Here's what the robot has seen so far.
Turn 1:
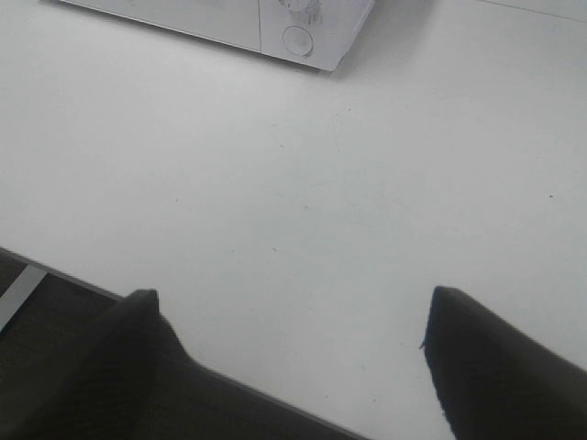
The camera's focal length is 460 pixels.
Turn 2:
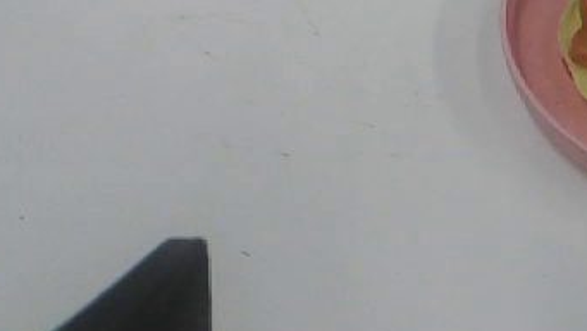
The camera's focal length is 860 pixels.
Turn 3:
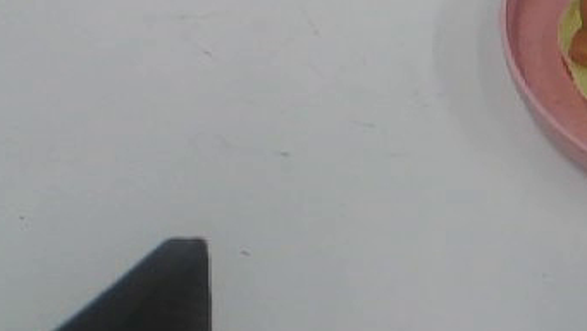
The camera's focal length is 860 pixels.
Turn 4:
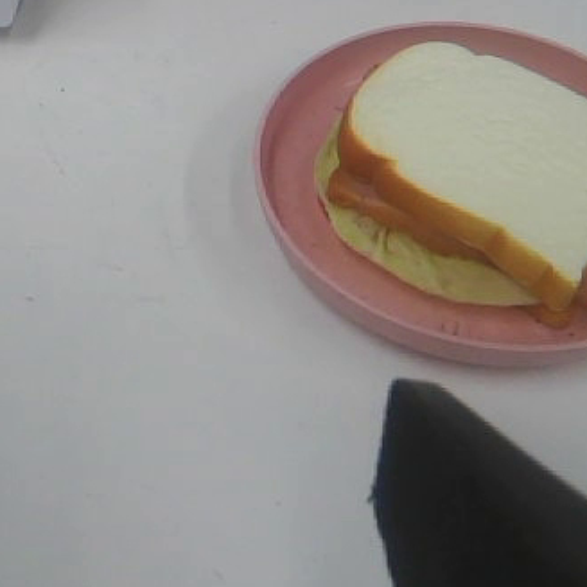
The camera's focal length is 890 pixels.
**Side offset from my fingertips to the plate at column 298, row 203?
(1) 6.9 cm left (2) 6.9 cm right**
(2)

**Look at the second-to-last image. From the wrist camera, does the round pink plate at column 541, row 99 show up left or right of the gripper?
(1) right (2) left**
(1)

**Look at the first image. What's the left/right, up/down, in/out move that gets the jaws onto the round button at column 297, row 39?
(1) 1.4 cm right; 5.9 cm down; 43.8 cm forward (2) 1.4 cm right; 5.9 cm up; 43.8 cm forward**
(2)

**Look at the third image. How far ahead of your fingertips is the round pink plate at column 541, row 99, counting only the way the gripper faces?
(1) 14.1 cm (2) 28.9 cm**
(2)

